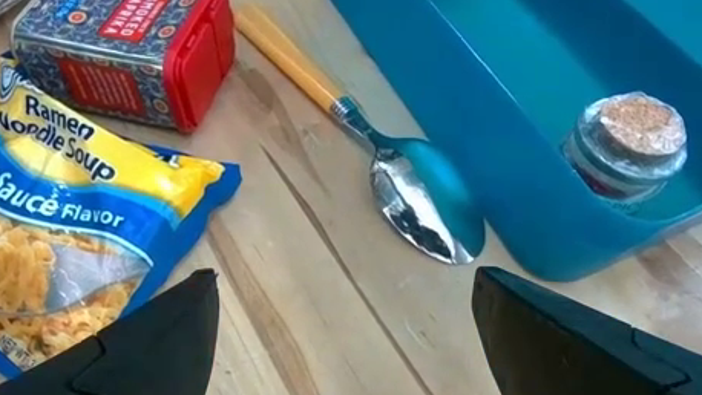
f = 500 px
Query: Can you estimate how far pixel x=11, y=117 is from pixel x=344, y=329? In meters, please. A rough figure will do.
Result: 0.16 m
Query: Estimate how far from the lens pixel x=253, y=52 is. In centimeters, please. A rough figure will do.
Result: 28 cm
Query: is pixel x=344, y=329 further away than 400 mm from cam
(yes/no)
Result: no
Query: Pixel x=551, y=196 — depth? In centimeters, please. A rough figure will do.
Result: 18 cm
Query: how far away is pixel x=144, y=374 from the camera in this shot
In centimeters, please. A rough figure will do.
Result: 7 cm
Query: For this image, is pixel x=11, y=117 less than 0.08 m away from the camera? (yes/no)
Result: no
